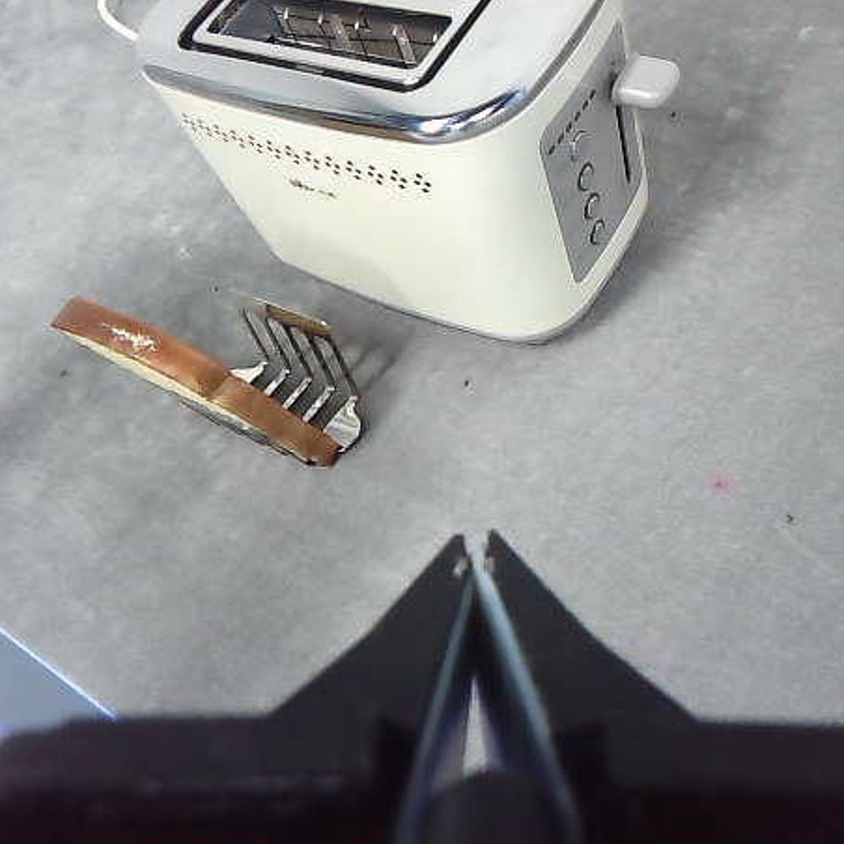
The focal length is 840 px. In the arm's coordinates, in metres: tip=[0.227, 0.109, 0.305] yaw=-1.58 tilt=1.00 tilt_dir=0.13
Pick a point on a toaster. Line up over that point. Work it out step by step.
Toaster: pixel (413, 114)
Where the gripper would land: below the image
Error right in the image ≈ -0.050 m
Error up in the image ≈ 0.258 m
Image right, in the arm's axes = (cos(yaw), sin(yaw)) = (cos(-1.58), sin(-1.58)) = (-0.009, -1.000)
Image up, in the arm's axes = (-sin(yaw), cos(yaw)) = (1.000, -0.009)
Move = error right × image right + error up × image up = -0.050 × (-0.009, -1.000) + 0.258 × (1.000, -0.009) = (0.258, 0.048) m
Target = tip + move = (0.227, 0.109) + (0.258, 0.048) = (0.485, 0.157) m
Distance to move = √(0.258² + 0.048²) = 0.262 m
Lined up before moving (within 0.02 m)? 0.262 ≥ 0.02, so no
